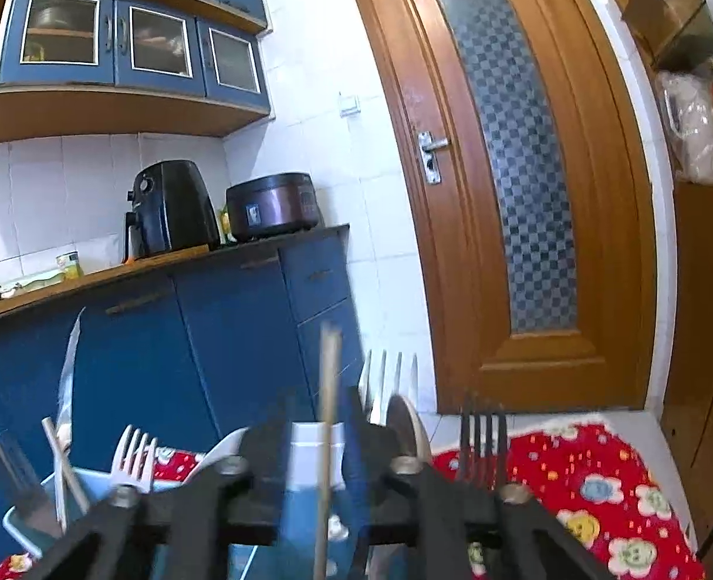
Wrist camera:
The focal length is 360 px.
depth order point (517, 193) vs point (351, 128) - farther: point (351, 128)
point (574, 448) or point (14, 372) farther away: point (14, 372)
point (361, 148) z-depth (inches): 49.6
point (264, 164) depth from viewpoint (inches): 56.6
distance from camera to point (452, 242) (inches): 46.6
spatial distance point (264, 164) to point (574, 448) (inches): 58.3
